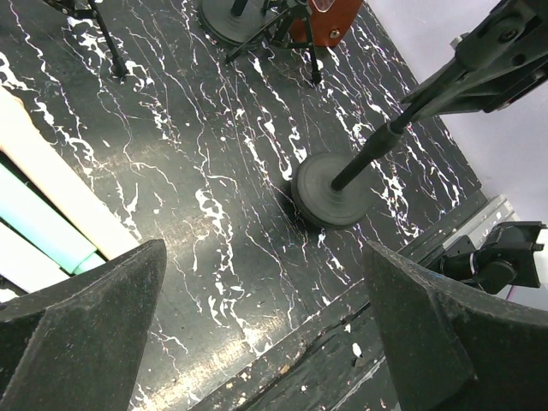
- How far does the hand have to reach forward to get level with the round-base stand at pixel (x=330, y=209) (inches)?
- About 7.2 in
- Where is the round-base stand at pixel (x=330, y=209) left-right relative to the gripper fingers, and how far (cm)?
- Right: 7.8 cm
